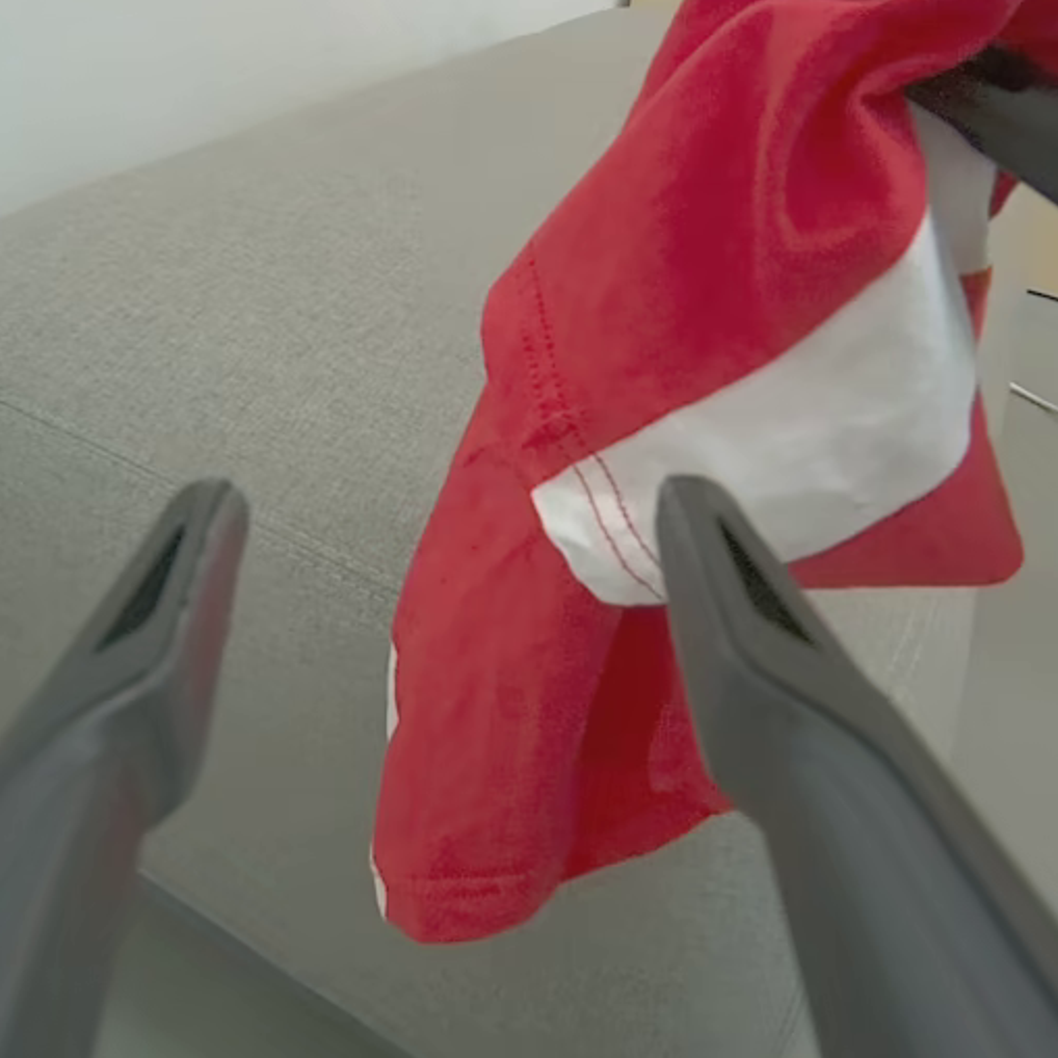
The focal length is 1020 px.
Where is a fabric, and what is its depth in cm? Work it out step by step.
Location: (741, 294)
Endpoints: (508, 268), (976, 403)
Size in the image = √((976 − 508)² + (403 − 268)²) = 487 px
Physical size ≈ 9.0 cm
Depth = focal length × physical size / size in the image = 1020 × 9.0 / 487 = 18.9 cm
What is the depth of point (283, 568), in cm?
39.2
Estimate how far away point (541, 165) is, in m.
0.626
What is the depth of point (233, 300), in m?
0.484
